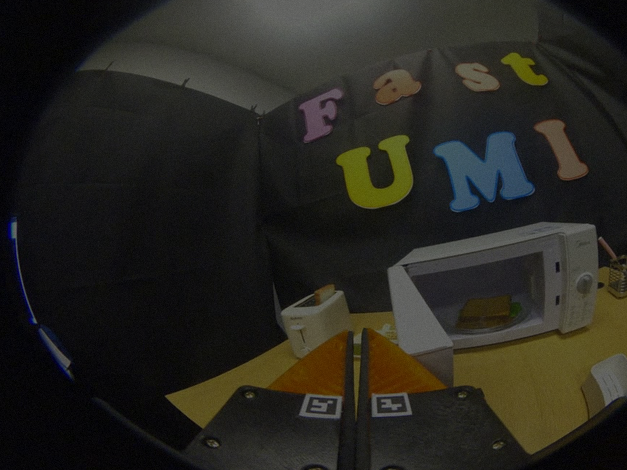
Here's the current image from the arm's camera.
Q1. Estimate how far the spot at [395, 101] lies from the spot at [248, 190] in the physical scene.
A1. 33.0 inches.

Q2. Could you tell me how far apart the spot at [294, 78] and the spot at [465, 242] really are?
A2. 99.6 inches.

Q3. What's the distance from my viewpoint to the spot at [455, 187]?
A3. 28.4 inches.

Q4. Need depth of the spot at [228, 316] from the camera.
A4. 35.4 inches.

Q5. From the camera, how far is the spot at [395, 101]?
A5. 33.3 inches.

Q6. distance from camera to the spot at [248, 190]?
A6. 44.9 inches.

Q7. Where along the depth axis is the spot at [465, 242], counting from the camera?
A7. 18.6 inches.

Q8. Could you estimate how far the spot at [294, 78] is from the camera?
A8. 78.7 inches.

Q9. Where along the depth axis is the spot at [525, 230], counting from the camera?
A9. 15.9 inches.

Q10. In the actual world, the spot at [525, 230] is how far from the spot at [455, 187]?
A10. 14.4 inches.

